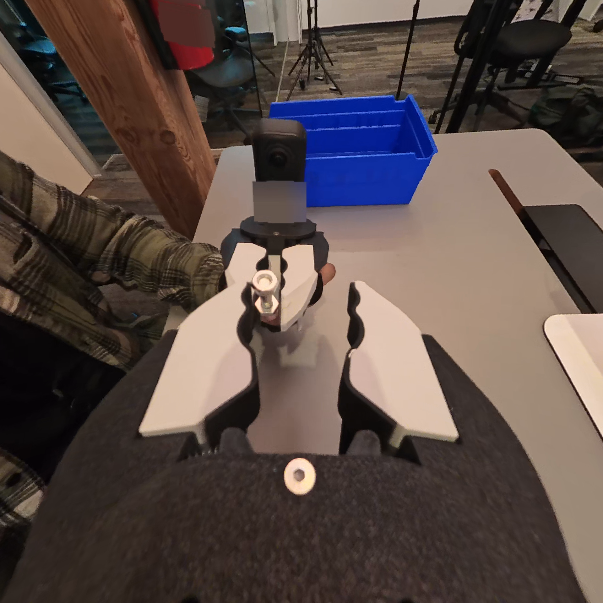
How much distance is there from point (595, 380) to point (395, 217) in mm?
342

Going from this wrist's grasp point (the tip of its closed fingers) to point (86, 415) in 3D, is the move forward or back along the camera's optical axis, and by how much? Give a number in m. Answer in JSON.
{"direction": "forward", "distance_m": 0.199}

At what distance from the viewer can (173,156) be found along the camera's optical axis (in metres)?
0.67

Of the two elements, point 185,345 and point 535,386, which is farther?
point 535,386

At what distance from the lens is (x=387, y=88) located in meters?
2.60

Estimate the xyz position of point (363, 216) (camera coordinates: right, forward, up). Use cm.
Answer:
(11.5, 47.1, 15.8)

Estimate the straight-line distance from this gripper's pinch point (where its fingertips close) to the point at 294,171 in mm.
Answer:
132

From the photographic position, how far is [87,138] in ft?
7.66

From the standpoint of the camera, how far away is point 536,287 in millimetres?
367

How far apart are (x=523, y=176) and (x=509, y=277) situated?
0.28 meters

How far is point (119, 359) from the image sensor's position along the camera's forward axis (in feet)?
1.29

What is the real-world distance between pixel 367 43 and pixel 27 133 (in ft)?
13.03

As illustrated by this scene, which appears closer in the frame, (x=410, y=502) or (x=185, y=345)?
(x=410, y=502)

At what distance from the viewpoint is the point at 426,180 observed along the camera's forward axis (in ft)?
1.70

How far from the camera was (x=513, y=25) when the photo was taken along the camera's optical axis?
5.536 feet

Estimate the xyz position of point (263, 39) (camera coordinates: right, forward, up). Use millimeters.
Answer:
(-536, 3611, 3746)

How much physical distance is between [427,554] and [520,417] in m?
0.34

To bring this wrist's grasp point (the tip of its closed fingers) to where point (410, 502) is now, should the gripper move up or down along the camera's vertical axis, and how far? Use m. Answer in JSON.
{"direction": "down", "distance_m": 0.046}

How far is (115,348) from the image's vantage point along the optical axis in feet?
1.25

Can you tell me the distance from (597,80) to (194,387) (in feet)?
13.76

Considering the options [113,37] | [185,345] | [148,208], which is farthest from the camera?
[148,208]

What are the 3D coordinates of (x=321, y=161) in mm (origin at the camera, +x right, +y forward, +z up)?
(32, 404, 224)

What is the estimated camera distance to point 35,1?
0.45 m

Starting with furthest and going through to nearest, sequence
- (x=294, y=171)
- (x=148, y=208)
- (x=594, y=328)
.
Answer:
(x=148, y=208), (x=594, y=328), (x=294, y=171)

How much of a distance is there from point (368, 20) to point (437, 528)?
548.9 centimetres

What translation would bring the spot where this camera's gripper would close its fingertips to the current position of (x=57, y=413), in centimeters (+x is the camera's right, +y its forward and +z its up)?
(-30.2, 16.9, -14.7)

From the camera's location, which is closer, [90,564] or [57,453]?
[90,564]
